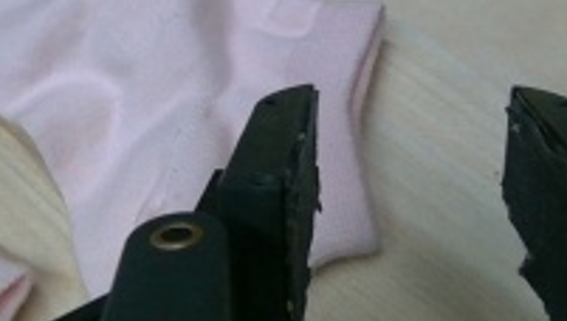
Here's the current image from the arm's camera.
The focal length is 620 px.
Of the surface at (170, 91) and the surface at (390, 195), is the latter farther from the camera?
No.
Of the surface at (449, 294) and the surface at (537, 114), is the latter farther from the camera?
No.
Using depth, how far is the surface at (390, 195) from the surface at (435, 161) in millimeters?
14 millimetres.
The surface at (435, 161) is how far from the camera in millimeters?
145 millimetres.
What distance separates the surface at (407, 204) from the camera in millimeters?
143 millimetres.
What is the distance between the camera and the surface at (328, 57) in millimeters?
159 millimetres.
